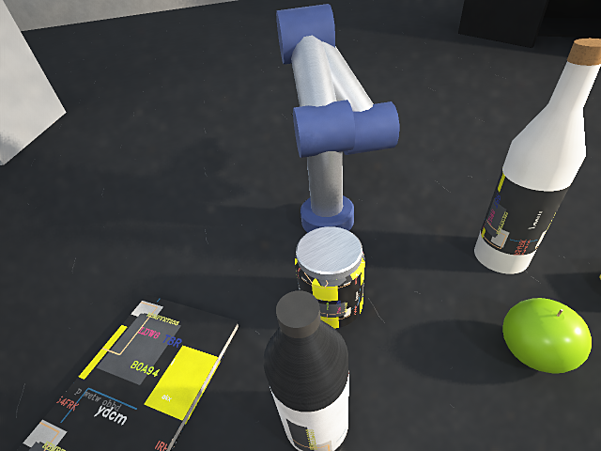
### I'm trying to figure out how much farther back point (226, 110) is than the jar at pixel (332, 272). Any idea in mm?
694 millimetres

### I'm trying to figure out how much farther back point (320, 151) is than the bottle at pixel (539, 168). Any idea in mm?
106 millimetres

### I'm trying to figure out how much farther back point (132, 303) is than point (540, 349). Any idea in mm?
167 millimetres

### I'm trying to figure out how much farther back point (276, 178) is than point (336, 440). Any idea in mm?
428 millimetres

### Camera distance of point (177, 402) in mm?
391 millimetres

